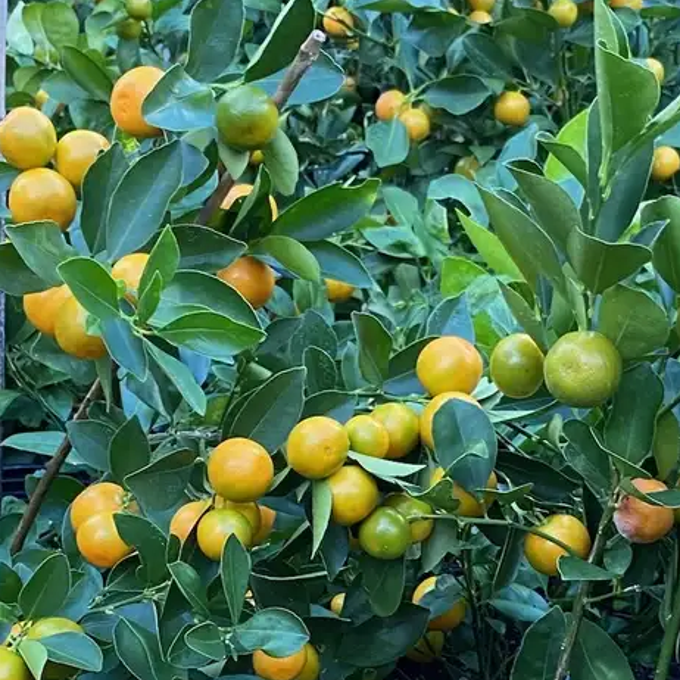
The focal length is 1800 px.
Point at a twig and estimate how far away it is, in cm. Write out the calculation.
Position in the image: (280, 102)
Opposite edges: (200, 221), (323, 31)
Size in pixels = sqrt((323 - 200)**2 + (221 - 31)**2) = 226 px
Real size ~ 13.7 cm
Depth = focal length * real size / size in pixels = 1800 * 13.7 / 226 = 109.1 cm
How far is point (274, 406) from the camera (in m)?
1.12
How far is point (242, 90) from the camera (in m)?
1.10
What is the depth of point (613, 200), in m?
0.98
